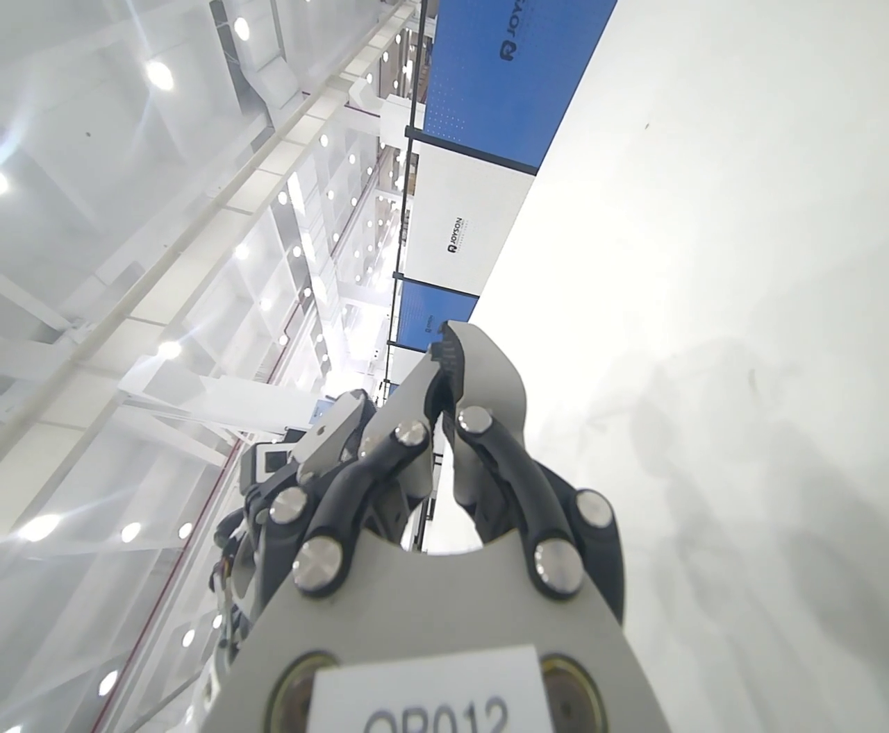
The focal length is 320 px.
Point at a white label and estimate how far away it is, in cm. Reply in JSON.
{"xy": [492, 691], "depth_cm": 4.6}
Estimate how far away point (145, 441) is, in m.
4.351
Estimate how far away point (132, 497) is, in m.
4.327
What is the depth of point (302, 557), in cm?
6.2
